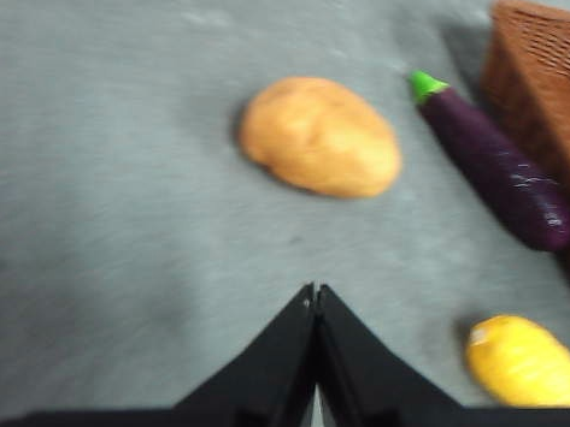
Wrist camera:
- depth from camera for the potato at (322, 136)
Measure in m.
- about 0.285 metres
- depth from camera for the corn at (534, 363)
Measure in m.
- about 0.292 metres
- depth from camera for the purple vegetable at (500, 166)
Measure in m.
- about 0.371 metres
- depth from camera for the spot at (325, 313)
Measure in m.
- about 0.114 metres
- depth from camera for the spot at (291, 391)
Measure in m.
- about 0.093 metres
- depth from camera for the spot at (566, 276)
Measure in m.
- about 0.395 metres
